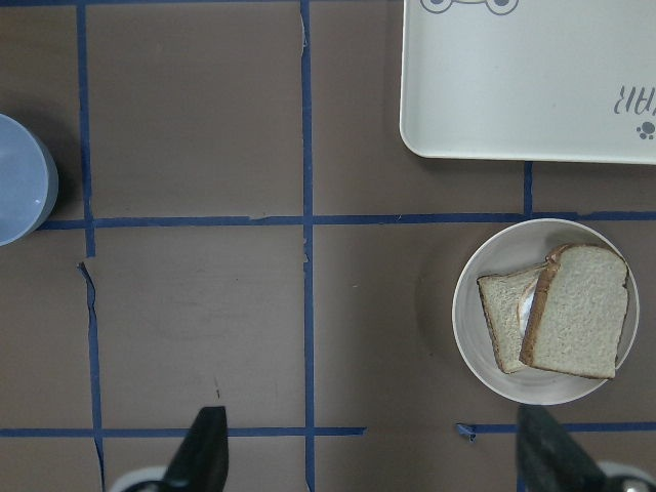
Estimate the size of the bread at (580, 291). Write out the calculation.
True size ≈ 13.0 cm
Edges: (565, 372), (590, 245)
Apparent size = sqrt((590 - 565)^2 + (372 - 245)^2) = 129 px
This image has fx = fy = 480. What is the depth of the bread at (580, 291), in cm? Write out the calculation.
Depth = focal length * true size / apparent size = 480 * 13.0 / 129 = 48.4 cm
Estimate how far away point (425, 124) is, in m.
0.51
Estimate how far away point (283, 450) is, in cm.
53.5
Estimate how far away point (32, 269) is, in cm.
52.2
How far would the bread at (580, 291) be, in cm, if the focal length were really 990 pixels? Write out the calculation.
Depth = focal length * true size / apparent size = 990 * 13.0 / 129 = 99.8 cm
